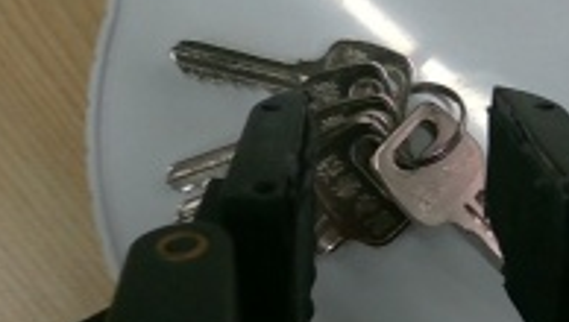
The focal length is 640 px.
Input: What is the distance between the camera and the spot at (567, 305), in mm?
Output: Close to 74 millimetres.
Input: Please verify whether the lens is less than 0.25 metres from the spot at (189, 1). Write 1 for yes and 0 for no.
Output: 1
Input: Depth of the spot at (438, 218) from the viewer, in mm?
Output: 130 millimetres or so.
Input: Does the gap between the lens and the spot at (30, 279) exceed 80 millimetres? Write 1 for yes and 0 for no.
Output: 1
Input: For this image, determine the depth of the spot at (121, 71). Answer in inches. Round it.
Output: The spot at (121, 71) sits about 6 inches away.
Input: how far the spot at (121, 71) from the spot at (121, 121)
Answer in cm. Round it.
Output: That's roughly 1 centimetre.
